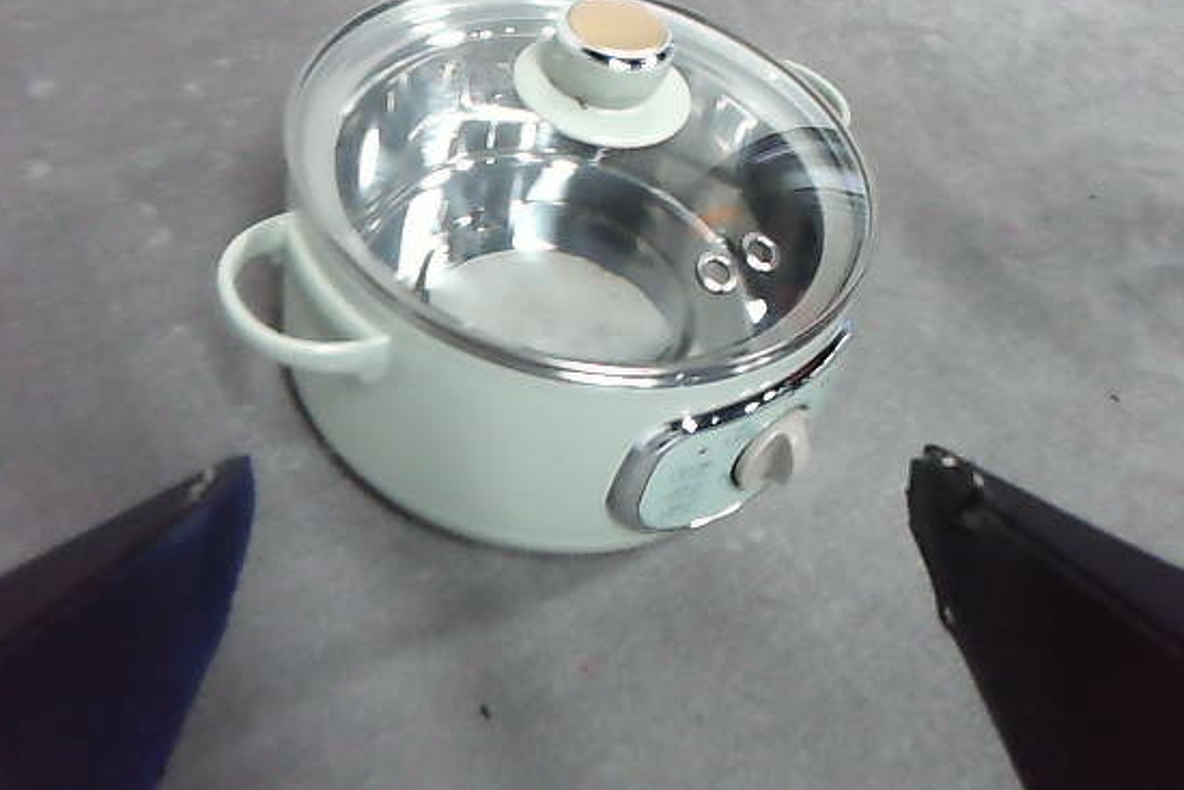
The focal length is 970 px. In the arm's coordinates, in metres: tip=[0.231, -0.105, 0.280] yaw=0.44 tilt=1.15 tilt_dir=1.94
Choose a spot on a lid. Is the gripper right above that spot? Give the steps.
Lid: pixel (582, 181)
Spot straight below the gripper: below the image
Gap right in the image ≈ 0.029 m
Gap up in the image ≈ 0.308 m
Image right, in the arm's axes = (cos(yaw), sin(yaw)) = (cos(0.44), sin(0.44)) = (0.905, 0.426)
Image up, in the arm's axes = (-sin(yaw), cos(yaw)) = (-0.426, 0.905)
Move = gap right * image right + gap up * image up = 0.029 * (0.905, 0.426) + 0.308 * (-0.426, 0.905) = (-0.105, 0.291) m
Target = tip + move = (0.231, -0.105) + (-0.105, 0.291) = (0.126, 0.186) m
Length of the move = sqrt((-0.105)^2 + 0.291^2) = 0.309 m
Lined up (within 0.02 m)? 0.309 >= 0.02, so no
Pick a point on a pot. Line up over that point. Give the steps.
Pot: pixel (573, 235)
Spot straight below the gripper: below the image
Gap right in the image ≈ 0.030 m
Gap up in the image ≈ 0.306 m
Image right, in the arm's axes = (cos(yaw), sin(yaw)) = (cos(0.44), sin(0.44)) = (0.905, 0.426)
Image up, in the arm's axes = (-sin(yaw), cos(yaw)) = (-0.426, 0.905)
Move = gap right * image right + gap up * image up = 0.030 * (0.905, 0.426) + 0.306 * (-0.426, 0.905) = (-0.103, 0.290) m
Target = tip + move = (0.231, -0.105) + (-0.103, 0.290) = (0.128, 0.185) m
Length of the move = sqrt((-0.103)^2 + 0.290^2) = 0.308 m
Already lined up (within 0.02 m)? 0.308 >= 0.02, so no
